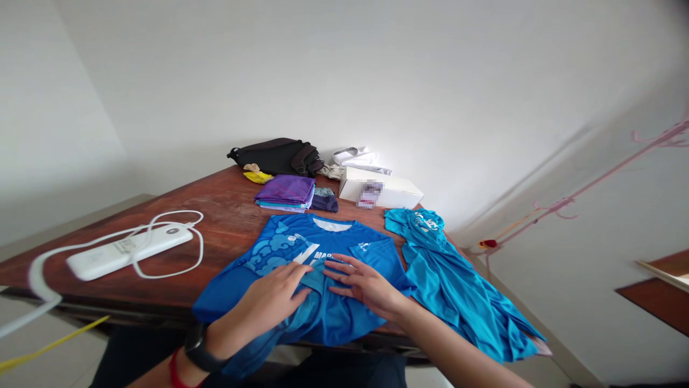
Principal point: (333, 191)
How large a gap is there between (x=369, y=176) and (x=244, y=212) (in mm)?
524

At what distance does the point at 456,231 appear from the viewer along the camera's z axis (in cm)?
156.2

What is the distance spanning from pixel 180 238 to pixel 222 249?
0.09 meters

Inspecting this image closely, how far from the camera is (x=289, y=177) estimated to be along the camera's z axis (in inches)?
27.10

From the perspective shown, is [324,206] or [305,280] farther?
[324,206]

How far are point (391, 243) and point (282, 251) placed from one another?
32.3 cm

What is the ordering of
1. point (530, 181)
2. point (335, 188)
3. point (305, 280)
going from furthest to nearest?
1. point (530, 181)
2. point (335, 188)
3. point (305, 280)

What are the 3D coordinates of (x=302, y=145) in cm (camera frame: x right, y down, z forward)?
(-18.4, -36.0, 98.6)

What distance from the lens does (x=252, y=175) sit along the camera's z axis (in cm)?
70.1

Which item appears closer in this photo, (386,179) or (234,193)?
(234,193)

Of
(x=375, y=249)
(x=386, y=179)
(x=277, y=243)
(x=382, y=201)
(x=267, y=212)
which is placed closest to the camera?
(x=277, y=243)

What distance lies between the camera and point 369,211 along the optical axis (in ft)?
2.21

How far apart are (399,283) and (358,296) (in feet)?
0.42

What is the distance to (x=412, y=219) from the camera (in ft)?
2.13

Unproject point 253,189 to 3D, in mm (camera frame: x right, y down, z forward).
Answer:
(-317, -10, 654)

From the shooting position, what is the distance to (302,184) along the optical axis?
0.67 meters

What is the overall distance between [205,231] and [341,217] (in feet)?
1.29

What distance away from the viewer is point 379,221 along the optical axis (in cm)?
62.2

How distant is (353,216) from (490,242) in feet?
4.74

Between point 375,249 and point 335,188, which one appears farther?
point 335,188

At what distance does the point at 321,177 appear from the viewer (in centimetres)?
93.4

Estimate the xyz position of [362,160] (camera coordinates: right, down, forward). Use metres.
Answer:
(0.169, -0.244, 0.973)

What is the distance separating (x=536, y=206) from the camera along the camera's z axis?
3.622 feet
